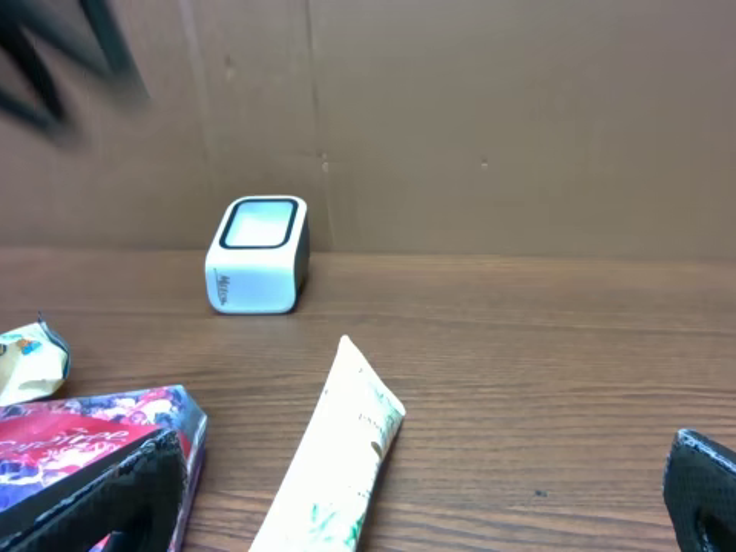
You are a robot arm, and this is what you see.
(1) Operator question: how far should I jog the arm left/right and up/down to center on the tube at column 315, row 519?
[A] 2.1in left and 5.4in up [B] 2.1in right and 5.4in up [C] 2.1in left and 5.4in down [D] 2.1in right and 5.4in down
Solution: C
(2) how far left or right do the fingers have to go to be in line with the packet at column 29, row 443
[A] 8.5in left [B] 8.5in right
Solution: A
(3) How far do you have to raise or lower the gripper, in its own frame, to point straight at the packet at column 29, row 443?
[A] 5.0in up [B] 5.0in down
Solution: B
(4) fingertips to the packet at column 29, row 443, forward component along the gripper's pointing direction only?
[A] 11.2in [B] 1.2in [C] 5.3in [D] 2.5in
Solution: C
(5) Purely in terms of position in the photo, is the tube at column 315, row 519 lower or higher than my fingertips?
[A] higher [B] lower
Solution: B
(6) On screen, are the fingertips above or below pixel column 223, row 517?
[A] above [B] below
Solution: A
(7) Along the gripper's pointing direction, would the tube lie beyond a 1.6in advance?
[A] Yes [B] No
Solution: A
